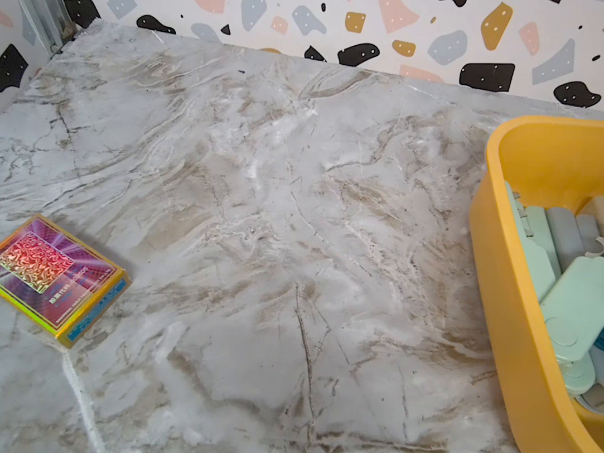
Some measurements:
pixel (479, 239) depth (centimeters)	26.6
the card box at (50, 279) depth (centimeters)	24.6
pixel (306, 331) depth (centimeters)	25.4
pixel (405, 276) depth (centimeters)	28.7
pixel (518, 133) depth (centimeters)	28.8
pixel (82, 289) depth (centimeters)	24.3
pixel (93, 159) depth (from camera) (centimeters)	34.4
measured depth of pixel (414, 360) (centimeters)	24.6
